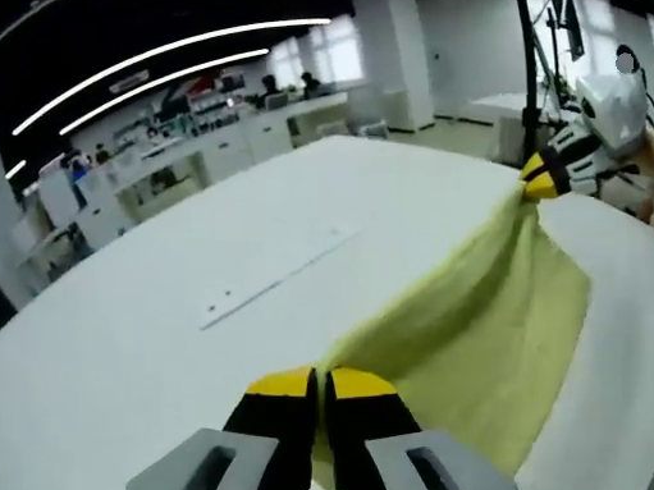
Distance from camera to the spot at pixel [146, 187] minus distance to the spot at pixel [106, 302]: what is it, in cm?
347 centimeters
Estimate how far from the lens the spot at pixel [165, 285] is. In cm, please.
42 centimeters
The spot at pixel [106, 302] is how far from the spot at pixel [347, 279], in cm?
48 centimeters
What is the distance between the spot at pixel [146, 187] and the spot at pixel [361, 311], measured point to point, in cm?
488 centimeters
checking depth order, the spot at pixel [347, 279] or the spot at pixel [361, 311] nearer the camera?
the spot at pixel [361, 311]
Please report the distance between the lens and the spot at pixel [195, 82]. In cm, please.
502 centimeters
